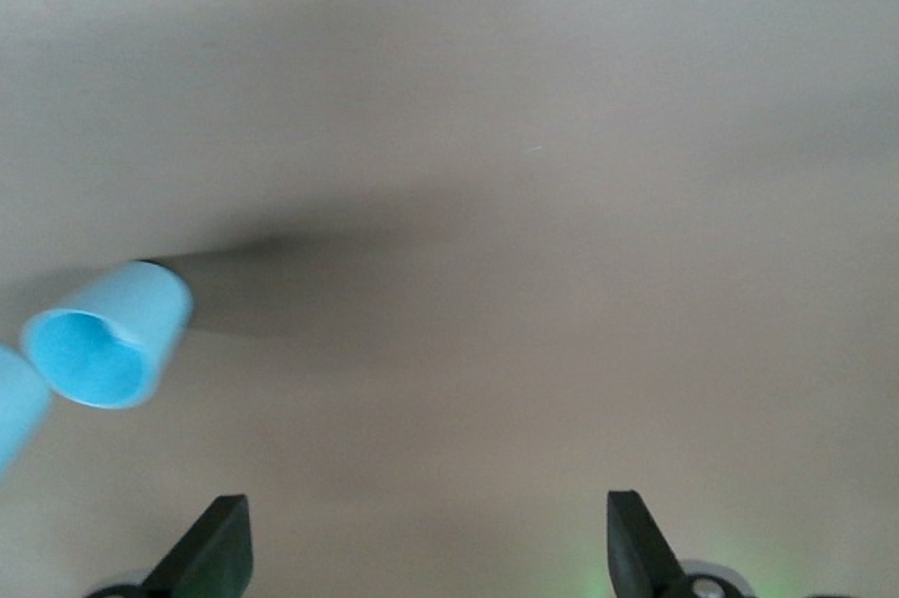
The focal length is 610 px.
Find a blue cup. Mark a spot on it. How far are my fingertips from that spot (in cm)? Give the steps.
Where the fingertips would meet: pixel (432, 500), depth ≈ 16.4 cm
Blue cup: pixel (101, 346), depth ≈ 40.5 cm
Ahead = object depth − fingertip depth = 40.5 − 16.4 = 24.1 cm
Right of the fingertips ≈ -23.9 cm
Down from the fingertips ≈ -1.4 cm
Distance = √(ahead² + right² + down²) = √(24.1² + (-23.9)² + (-1.4)²) = 34.0 cm
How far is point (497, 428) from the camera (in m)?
0.511
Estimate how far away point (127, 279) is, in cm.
41.4
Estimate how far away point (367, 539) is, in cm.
59.1
